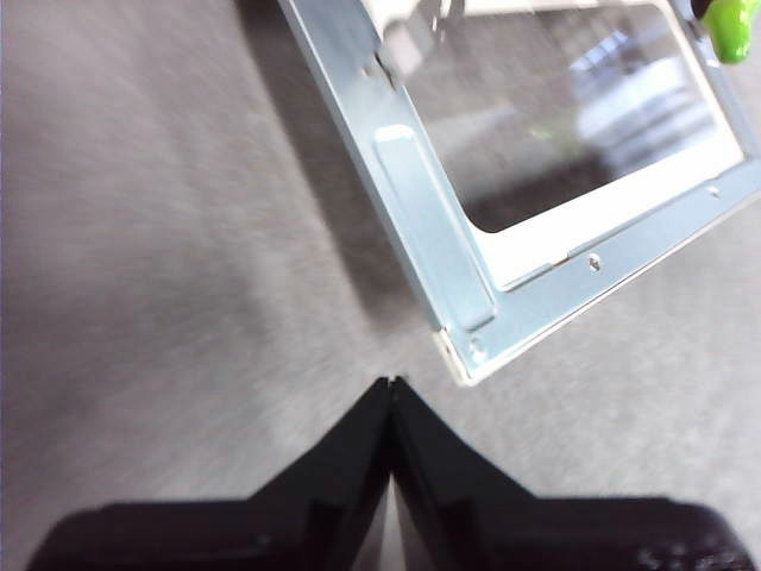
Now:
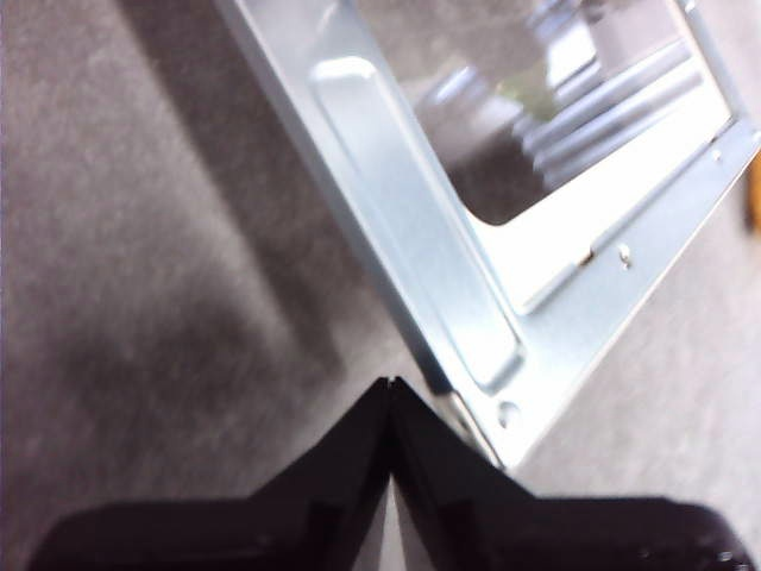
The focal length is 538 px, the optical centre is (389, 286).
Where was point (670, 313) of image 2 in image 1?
[689, 323]
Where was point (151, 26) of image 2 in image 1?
[284, 97]
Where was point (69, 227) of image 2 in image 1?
[233, 218]
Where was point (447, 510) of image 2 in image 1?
on the gripper
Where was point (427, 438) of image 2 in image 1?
on the gripper
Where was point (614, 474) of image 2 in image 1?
[613, 443]
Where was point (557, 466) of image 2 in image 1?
[558, 425]
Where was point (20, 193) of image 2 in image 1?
[209, 197]
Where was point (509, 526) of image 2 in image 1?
on the gripper
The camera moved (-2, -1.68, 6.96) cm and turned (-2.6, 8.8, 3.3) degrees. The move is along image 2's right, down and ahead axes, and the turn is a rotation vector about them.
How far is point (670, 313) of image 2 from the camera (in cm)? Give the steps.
In image 1: (689, 323)
Lens distortion: small
Corrected for the turn = (689, 323) rotated by (2.6, -8.8, -3.3) degrees = (589, 283)
Shift in x = 589 - 670 = -81 px
Pixels from centre = 589 - 389 = 200 px
Depth = (focal length × move right - pixels from centre × move ahead) / shift = (538 × (-2) - 200 × 6.96) / (-81) = (-1076 - 1392) / (-81) = -2468 / (-81) = 30.5 cm
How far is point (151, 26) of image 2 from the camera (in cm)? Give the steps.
In image 1: (284, 97)
Lens distortion: small
Corrected for the turn = (284, 97) rotated by (2.6, -8.8, -3.3) degrees = (180, 69)
Shift in y = 69 - 26 = 43 px
Pixels from centre = 69 - 286 = -217 px
Depth = (focal length × move down - pixels from centre × move ahead) / shift = (538 × (-1.68) - (-217) × 6.96) / 43 = (-903.84 - (-1510.32)) / 43 = 606.48 / 43 = 14.1 cm
